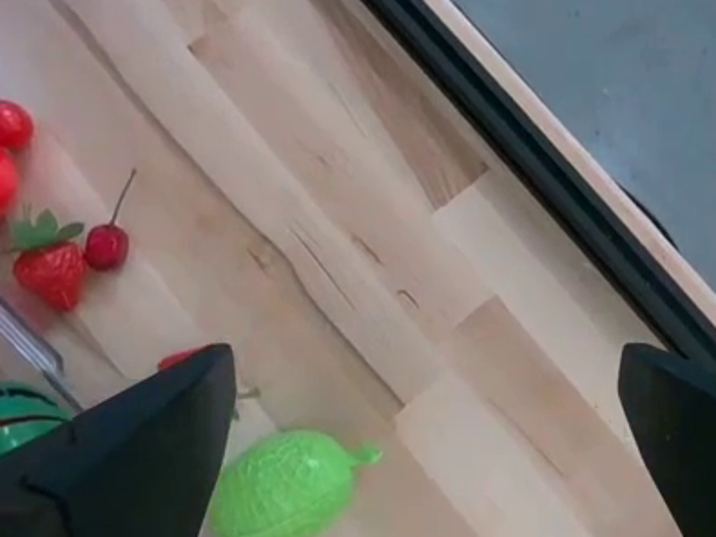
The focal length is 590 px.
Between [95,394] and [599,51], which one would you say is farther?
[599,51]

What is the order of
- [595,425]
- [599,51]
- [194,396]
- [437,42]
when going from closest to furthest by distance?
[194,396] → [595,425] → [437,42] → [599,51]

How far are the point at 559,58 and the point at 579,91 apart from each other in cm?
8.5

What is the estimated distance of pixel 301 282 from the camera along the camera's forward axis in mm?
312

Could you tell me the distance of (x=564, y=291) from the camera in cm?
31.2

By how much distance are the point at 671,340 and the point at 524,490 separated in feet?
0.360

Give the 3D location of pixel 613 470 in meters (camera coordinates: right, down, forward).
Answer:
(0.131, 0.104, 0.295)

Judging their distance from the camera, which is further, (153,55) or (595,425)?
(153,55)

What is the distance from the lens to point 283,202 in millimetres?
321

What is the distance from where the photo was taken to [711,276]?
1.171 metres

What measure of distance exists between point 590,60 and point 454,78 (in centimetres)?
110.0

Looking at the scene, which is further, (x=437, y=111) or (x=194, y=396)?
(x=437, y=111)

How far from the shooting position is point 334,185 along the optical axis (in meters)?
0.322

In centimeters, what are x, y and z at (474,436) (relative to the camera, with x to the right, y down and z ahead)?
(5.9, 8.5, 29.8)

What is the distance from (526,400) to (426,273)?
0.274 feet

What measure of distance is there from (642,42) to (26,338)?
1363 mm

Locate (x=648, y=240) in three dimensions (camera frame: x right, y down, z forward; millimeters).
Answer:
(153, -15, 302)

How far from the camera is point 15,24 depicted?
340 millimetres

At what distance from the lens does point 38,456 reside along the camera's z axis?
0.066 metres

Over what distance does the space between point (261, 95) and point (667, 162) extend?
114.4 cm

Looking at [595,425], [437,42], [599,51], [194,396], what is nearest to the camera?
[194,396]

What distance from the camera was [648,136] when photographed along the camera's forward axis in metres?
1.228

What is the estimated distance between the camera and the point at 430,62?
1.076 feet
